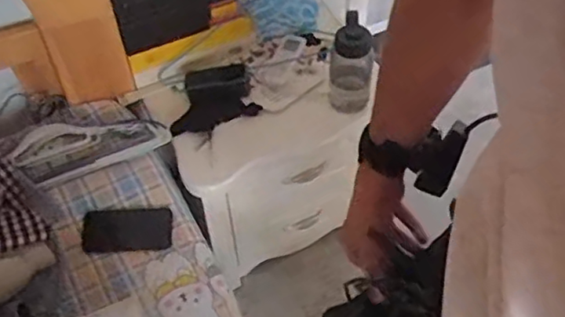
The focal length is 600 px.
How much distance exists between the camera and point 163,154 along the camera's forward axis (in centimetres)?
118.0

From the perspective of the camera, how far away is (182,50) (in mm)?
1276

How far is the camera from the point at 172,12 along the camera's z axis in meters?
1.306

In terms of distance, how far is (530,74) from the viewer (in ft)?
1.037

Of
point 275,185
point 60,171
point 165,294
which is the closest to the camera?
point 165,294

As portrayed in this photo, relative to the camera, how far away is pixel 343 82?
1218 millimetres

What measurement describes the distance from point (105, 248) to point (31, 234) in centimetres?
12.9

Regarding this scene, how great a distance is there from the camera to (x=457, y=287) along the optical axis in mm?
434

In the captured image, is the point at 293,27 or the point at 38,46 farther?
the point at 293,27

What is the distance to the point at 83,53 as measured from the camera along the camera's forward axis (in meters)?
1.149

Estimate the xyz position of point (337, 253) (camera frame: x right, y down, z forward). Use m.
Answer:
(0.141, 0.247, 1.553)

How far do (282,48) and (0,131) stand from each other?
2.095 ft

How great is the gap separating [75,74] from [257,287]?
670mm

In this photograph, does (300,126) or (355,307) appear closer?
(355,307)

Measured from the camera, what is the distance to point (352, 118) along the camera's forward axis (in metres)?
1.206

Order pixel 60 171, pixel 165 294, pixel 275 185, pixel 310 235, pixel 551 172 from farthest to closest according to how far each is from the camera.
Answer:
pixel 310 235, pixel 275 185, pixel 60 171, pixel 165 294, pixel 551 172

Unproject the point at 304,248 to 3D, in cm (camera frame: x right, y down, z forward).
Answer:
(5.5, 23.1, 153.9)

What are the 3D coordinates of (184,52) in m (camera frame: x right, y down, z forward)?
(-0.211, -0.226, 1.282)

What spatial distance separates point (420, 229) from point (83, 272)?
637 millimetres

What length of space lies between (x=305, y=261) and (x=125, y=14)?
746 mm

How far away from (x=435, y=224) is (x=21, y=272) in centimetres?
69.1

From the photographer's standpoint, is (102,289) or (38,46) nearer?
(102,289)

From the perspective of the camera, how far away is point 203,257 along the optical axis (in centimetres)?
107.4
